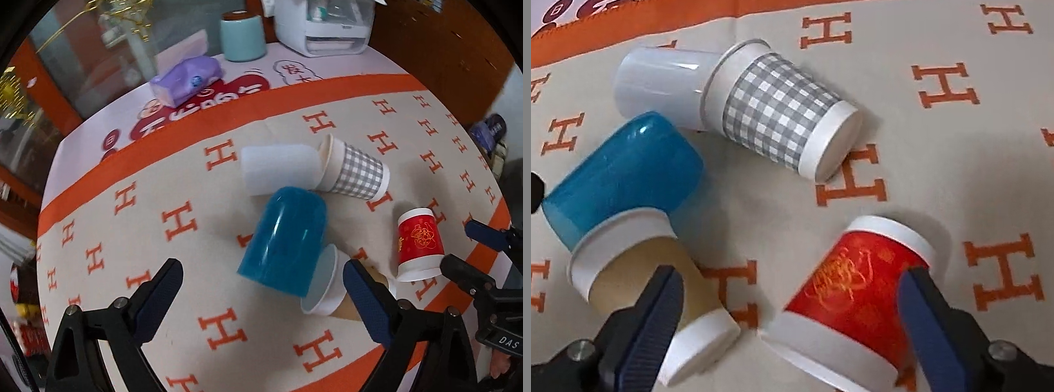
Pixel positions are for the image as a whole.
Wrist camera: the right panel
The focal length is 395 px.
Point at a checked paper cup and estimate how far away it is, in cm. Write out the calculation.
Position in the image: (782, 117)
Endpoints: (759, 154), (802, 71)
Size in pixels = √((802 − 759)² + (154 − 71)²) = 93 px
Physical size ≈ 5.7 cm
Depth = focal length × physical size / size in pixels = 395 × 5.7 / 93 = 24.2 cm
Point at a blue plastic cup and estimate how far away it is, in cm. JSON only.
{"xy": [625, 175], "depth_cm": 22.6}
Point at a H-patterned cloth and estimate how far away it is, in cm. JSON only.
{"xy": [1046, 85], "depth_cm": 26.6}
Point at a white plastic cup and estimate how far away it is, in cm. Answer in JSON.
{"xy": [660, 88], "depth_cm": 25.8}
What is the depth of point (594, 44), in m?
0.402
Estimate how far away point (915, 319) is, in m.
0.102
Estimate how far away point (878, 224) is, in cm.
18.4
